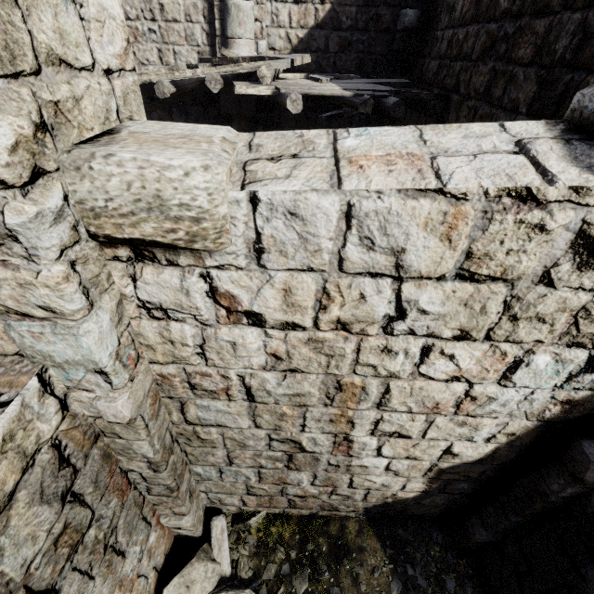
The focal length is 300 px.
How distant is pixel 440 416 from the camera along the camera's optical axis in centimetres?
262

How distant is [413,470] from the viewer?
3.37 meters

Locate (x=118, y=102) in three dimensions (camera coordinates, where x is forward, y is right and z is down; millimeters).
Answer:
(1720, -1035, -1126)

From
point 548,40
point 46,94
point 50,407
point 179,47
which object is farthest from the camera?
point 179,47

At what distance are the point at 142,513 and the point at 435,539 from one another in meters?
4.08

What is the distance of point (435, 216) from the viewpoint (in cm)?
145

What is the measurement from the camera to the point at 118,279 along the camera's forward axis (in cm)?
178

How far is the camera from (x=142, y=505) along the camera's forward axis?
313cm

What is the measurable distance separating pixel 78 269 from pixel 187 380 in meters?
1.27

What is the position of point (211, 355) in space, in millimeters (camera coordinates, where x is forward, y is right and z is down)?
(2195, -635, 429)

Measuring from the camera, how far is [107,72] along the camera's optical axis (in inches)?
63.1

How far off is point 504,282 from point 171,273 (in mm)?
1916

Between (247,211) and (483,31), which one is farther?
(483,31)

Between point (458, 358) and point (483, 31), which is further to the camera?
point (483, 31)

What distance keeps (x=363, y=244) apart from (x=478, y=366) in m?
1.38

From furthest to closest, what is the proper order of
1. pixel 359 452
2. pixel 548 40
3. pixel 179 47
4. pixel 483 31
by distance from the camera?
pixel 179 47 > pixel 483 31 > pixel 548 40 > pixel 359 452

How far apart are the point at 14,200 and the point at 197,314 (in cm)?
103

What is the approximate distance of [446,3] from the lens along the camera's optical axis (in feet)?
19.9

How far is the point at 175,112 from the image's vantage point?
9.34m

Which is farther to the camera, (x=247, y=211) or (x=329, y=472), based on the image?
(x=329, y=472)

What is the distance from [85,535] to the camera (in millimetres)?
2213

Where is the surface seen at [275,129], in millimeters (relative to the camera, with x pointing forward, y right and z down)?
(9555, -702, -5389)

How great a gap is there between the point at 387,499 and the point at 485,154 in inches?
169
